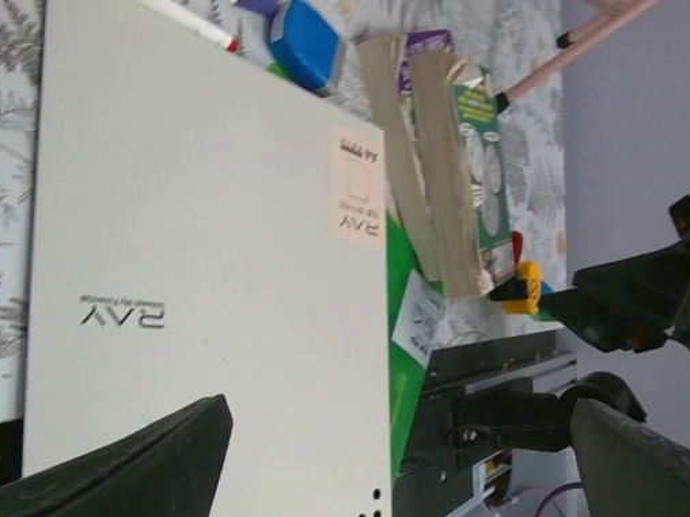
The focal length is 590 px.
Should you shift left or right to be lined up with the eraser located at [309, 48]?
left

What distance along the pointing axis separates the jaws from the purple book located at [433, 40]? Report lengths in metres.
approx. 0.429m

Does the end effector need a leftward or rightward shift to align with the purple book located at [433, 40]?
right

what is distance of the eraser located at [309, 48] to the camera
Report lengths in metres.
approx. 0.372m

